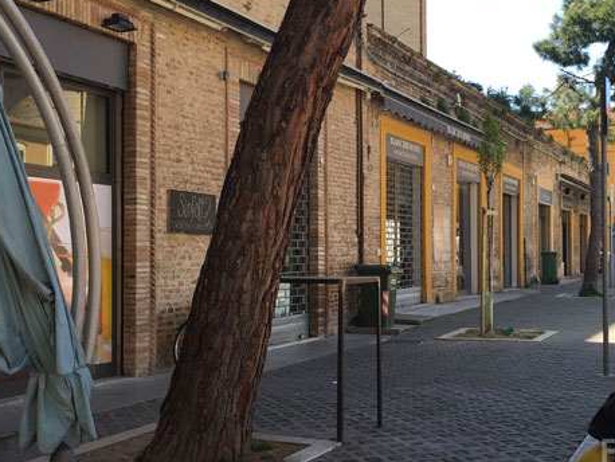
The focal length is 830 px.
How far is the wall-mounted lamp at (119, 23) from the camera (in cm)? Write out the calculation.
Endpoints: (104, 18), (137, 30)
True size ≈ 37.9 cm
Apparent size = sqrt((137 - 104)^2 + (30 - 18)^2) = 35 px
Depth = focal length * true size / apparent size = 830 * 37.9 / 35 = 898.8 cm
